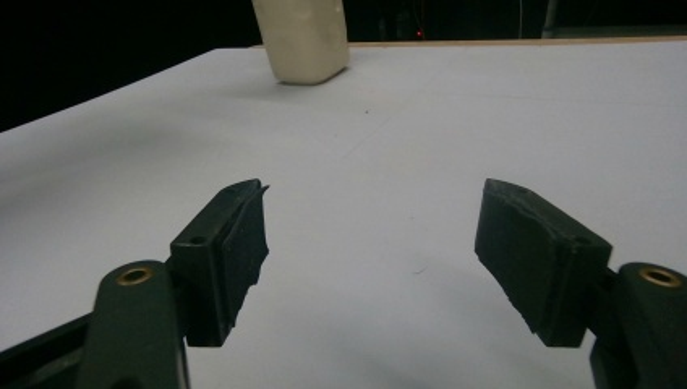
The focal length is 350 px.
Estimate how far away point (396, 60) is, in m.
0.437
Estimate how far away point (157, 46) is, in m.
0.897
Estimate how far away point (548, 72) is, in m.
0.326
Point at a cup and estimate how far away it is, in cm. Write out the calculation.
Location: (300, 38)
Edge pixels: (263, 42), (347, 42)
Span in pixels = 347 - 263 = 84 px
True span ≈ 9.8 cm
Depth = focal length * true span / span in pixels = 350 * 9.8 / 84 = 40.8 cm
